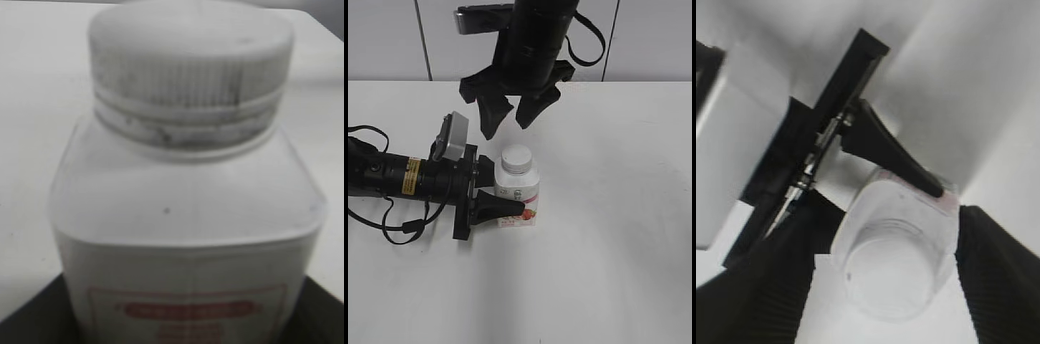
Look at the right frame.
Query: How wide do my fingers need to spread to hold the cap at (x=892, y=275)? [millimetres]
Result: 59
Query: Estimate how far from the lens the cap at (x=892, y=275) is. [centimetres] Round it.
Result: 14
